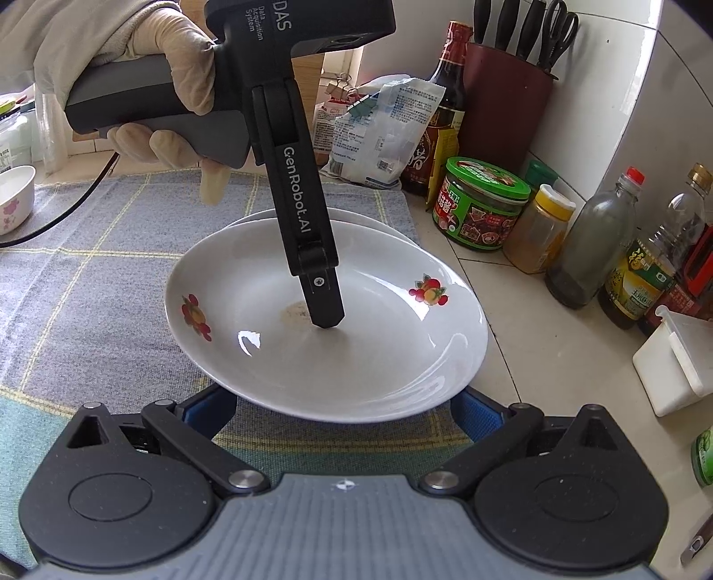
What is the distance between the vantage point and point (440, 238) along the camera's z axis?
363 millimetres

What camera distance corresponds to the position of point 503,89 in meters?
0.33

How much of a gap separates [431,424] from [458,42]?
409mm

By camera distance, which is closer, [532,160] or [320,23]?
[320,23]

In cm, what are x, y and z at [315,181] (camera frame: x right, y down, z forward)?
(-1.2, -4.8, 12.1)

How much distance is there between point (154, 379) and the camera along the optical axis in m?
0.18

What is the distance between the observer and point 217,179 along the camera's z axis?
173 millimetres

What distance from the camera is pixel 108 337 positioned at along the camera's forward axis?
0.20 meters

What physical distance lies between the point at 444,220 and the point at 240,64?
0.30m

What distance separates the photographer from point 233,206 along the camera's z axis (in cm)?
33.2

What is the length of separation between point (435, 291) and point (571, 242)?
23.7cm

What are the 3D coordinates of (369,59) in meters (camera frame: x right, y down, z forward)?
(0.033, -0.359, 0.385)

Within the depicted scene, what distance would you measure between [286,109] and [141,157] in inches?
3.85

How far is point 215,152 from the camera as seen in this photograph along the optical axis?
0.16 metres

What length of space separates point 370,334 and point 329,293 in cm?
3.0

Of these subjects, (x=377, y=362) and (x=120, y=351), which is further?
(x=120, y=351)

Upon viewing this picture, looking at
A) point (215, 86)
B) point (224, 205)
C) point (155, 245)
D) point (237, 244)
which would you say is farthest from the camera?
point (224, 205)

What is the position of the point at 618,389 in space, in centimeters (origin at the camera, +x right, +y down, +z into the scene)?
(28.2, 8.5, 25.0)

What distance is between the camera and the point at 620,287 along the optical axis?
1.013ft

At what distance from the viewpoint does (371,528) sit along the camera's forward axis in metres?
0.04

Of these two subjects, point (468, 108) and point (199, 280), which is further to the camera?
point (468, 108)

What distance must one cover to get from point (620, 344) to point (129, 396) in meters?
0.49

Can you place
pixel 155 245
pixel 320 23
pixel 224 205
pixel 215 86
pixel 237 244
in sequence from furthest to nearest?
pixel 224 205 → pixel 155 245 → pixel 237 244 → pixel 215 86 → pixel 320 23
